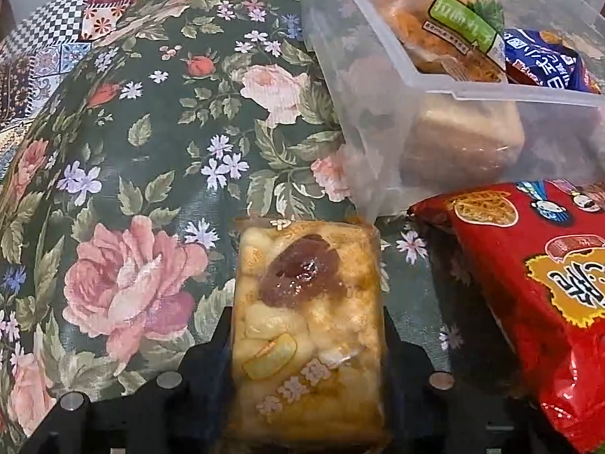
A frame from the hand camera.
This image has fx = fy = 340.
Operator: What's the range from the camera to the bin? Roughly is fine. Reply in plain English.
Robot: 84mm from the camera.
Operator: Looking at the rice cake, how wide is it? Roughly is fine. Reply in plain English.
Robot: About 45mm across.
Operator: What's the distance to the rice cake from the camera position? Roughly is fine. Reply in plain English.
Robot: That's 96mm.
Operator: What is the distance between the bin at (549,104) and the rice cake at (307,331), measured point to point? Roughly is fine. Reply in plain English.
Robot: 105mm
